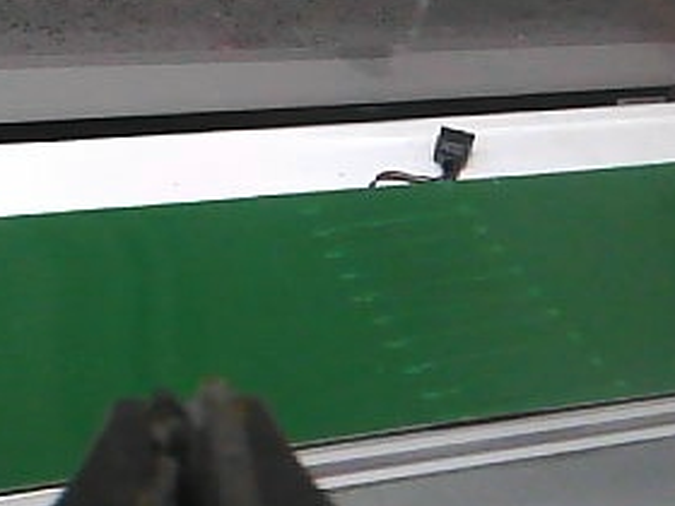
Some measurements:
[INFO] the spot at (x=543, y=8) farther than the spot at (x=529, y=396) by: 29.2cm
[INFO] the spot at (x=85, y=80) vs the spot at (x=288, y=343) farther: The spot at (x=85, y=80)
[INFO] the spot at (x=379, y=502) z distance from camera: 50.0cm
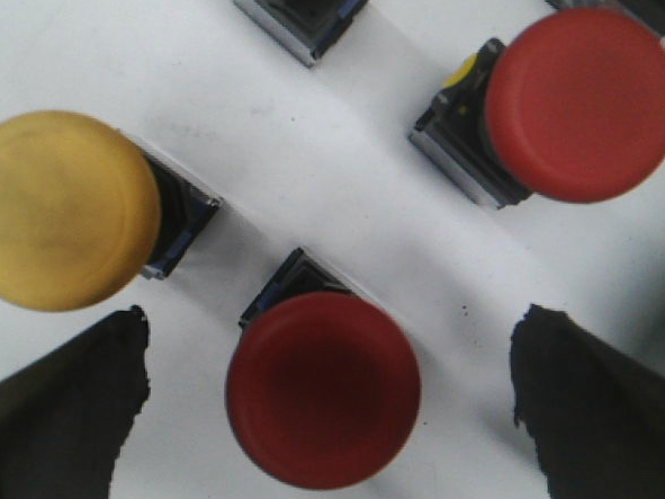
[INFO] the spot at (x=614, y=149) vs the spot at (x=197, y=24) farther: The spot at (x=197, y=24)
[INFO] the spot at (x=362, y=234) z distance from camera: 18.4cm
